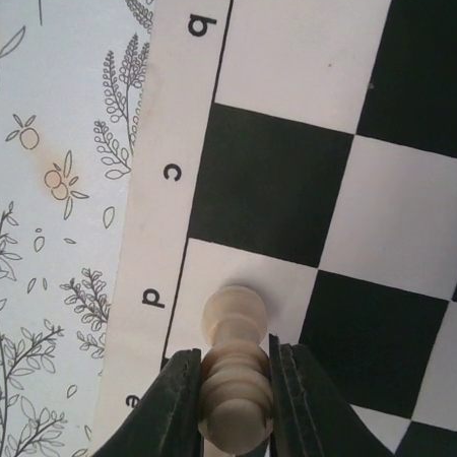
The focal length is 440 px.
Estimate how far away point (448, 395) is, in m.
0.124
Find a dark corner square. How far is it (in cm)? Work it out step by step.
Position in the image: (271, 167)
Opposite edges: (199, 169), (335, 201)
Size in pixels = √((335 - 199)² + (201 - 169)²) = 140 px
Actual size ≈ 3.7 cm
Distance from the camera = focal length × actual size / size in pixels = 440 × 3.7 / 140 = 11.6 cm
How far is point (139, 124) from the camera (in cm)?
11.6
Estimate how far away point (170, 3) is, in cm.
10.7
